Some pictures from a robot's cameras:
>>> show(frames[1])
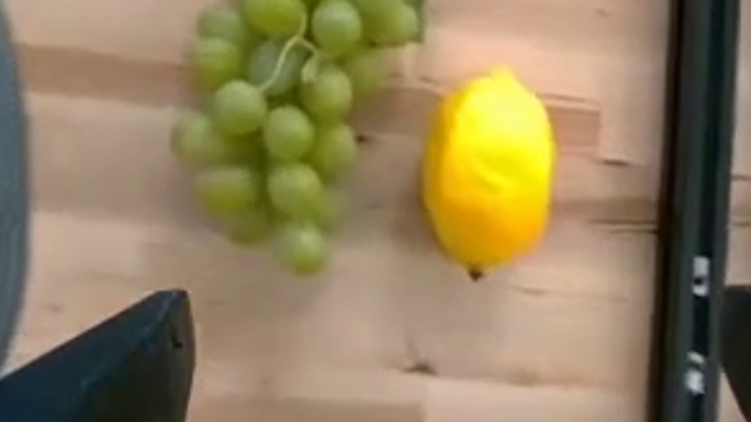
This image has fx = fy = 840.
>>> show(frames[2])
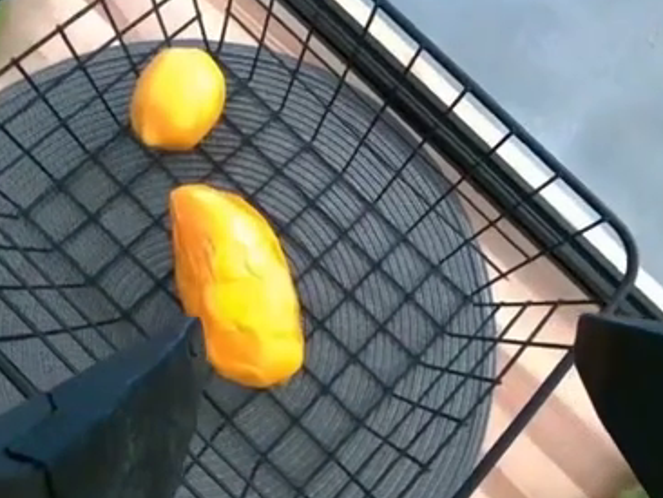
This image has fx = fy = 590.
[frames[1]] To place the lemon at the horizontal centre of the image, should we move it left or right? left
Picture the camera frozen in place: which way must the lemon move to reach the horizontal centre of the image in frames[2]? right
